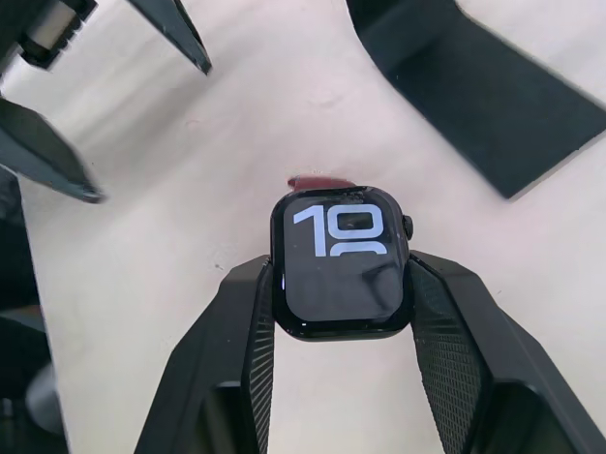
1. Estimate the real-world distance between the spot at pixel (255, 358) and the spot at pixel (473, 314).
It comes to 0.039m.
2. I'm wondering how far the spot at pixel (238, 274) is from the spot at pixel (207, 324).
It comes to 0.020m.
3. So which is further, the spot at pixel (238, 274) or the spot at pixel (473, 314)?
The spot at pixel (238, 274) is the more distant one.
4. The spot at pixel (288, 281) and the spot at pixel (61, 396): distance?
0.220m
